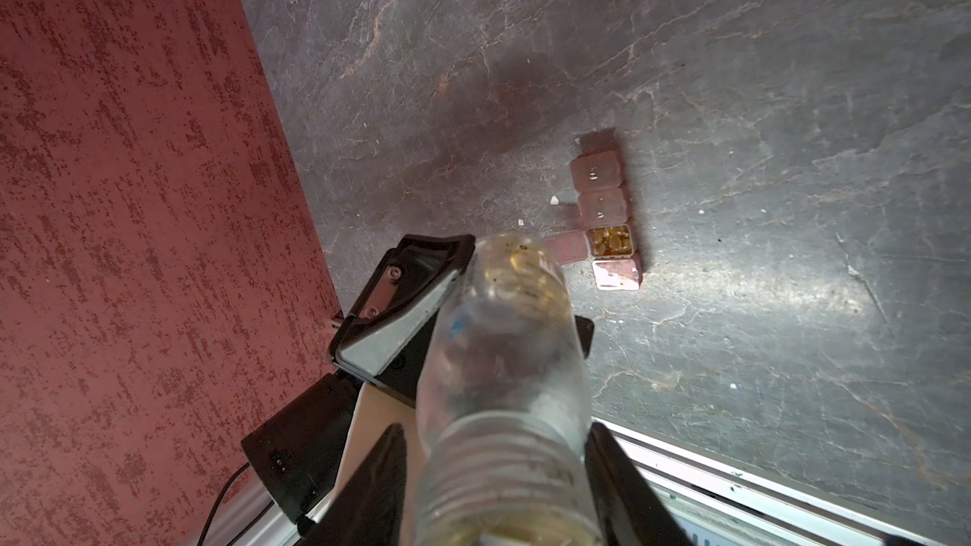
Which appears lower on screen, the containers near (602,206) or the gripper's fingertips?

the gripper's fingertips

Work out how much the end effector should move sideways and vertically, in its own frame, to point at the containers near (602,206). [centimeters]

9.8cm right, then 2.7cm down

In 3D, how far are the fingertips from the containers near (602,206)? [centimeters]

~24.4cm

